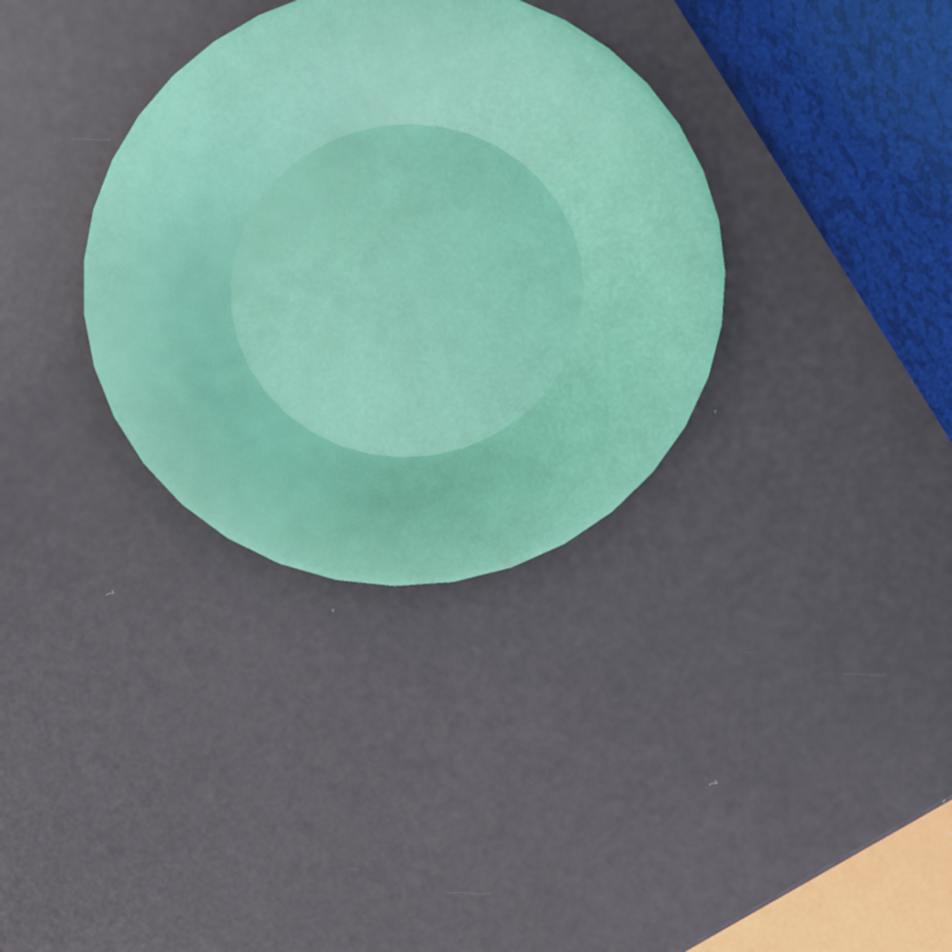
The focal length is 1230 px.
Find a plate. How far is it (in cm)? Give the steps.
Location: (404, 286)
Endpoints: (84, 292), (723, 292)
Span in pixels = 723 - 84 = 639 px
True span ≈ 22.5 cm
Depth = focal length * true span / span in pixels = 1230 * 22.5 / 639 = 43.3 cm
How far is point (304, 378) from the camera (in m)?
0.445
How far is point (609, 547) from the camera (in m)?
0.436
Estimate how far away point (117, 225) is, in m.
0.441
